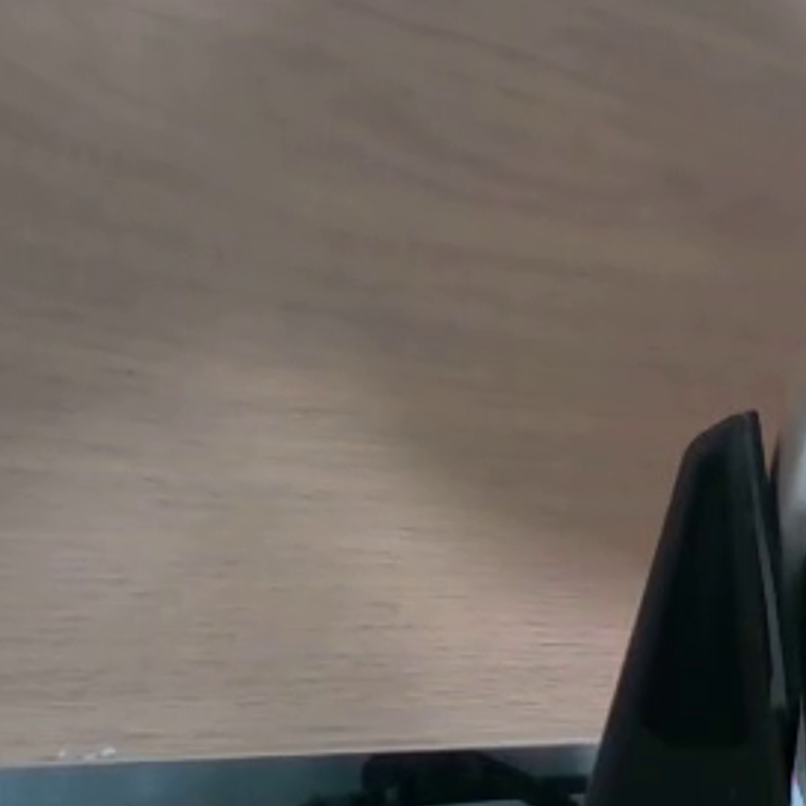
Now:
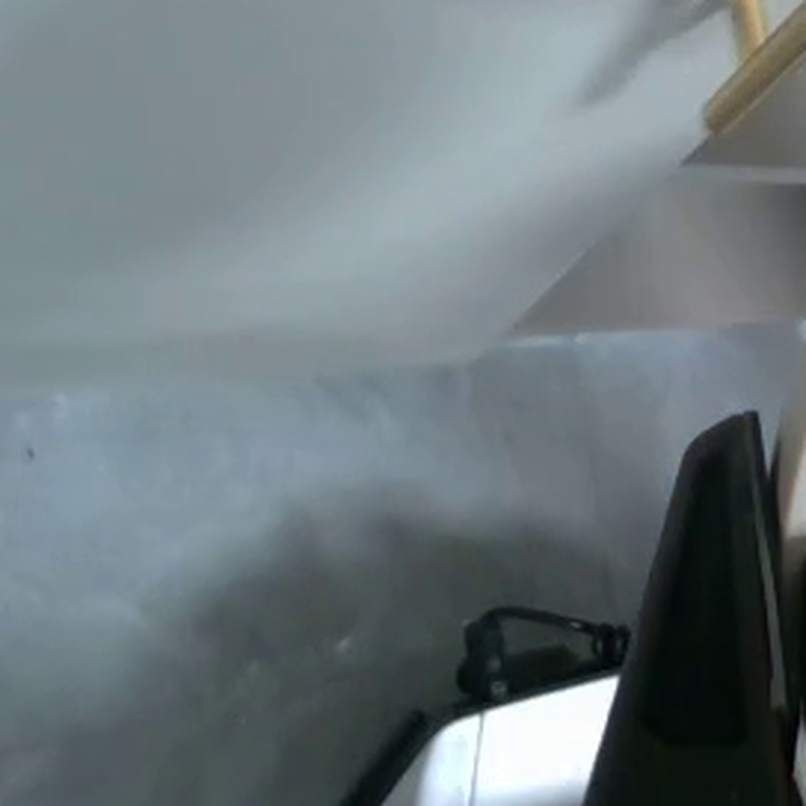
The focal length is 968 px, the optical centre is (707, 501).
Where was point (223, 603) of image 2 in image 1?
hidden
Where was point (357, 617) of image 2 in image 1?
hidden
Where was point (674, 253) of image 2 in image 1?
hidden
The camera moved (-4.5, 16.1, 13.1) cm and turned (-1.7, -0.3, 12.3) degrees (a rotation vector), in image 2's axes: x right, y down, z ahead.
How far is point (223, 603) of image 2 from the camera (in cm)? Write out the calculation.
Match in image 1: hidden, so can't triangulate
Depth ≈ 70.4 cm
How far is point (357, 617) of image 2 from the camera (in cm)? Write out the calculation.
Match in image 1: hidden, so can't triangulate
Depth ≈ 74.6 cm
